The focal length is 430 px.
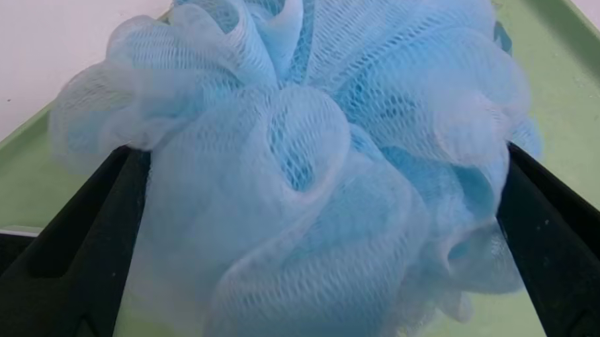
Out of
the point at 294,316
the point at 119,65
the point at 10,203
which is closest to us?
the point at 294,316

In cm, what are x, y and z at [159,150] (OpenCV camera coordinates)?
(-3.4, -0.4, 10.1)

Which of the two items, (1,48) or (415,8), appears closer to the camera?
(415,8)

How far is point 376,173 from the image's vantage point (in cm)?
9.1

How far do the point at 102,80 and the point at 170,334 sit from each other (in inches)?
5.09

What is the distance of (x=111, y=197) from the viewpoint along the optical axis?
89 millimetres

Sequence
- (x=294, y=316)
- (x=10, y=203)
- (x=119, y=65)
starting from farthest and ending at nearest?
(x=10, y=203) > (x=119, y=65) > (x=294, y=316)

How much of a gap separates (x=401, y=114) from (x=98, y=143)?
0.08 meters

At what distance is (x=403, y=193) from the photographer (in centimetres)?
9.0

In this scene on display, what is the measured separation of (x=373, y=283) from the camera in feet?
0.28

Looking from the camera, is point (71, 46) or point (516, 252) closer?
point (516, 252)

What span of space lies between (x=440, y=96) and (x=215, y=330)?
0.07m

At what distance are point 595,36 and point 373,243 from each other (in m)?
0.18

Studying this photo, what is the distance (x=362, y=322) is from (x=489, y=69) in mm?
63

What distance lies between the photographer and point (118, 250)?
3.56 inches

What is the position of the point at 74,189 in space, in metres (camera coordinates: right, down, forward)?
(-0.107, 0.010, 0.196)

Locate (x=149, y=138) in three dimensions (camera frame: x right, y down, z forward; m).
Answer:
(-0.037, -0.007, 0.103)

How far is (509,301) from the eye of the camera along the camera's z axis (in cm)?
19.2

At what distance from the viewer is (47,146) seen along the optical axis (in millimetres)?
199

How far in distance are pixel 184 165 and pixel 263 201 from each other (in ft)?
0.07

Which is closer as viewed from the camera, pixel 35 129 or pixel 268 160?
pixel 268 160

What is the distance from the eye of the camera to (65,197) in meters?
0.20

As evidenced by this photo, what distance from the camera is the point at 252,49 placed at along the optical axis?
0.09 meters
